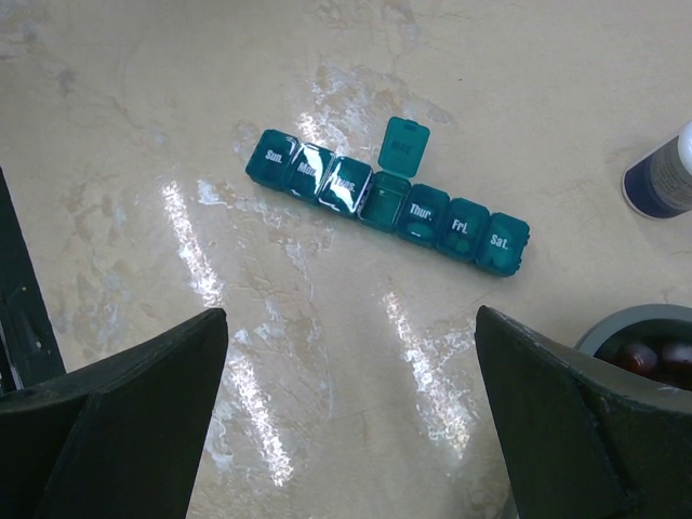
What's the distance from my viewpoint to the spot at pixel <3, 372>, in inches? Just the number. 11.7
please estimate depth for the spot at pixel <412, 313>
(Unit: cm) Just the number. 30.2
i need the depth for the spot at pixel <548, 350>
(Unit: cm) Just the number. 10.2
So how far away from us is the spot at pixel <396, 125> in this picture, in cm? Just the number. 27.8
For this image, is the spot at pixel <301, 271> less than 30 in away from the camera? yes
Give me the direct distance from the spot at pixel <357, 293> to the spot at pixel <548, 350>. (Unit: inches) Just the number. 8.2
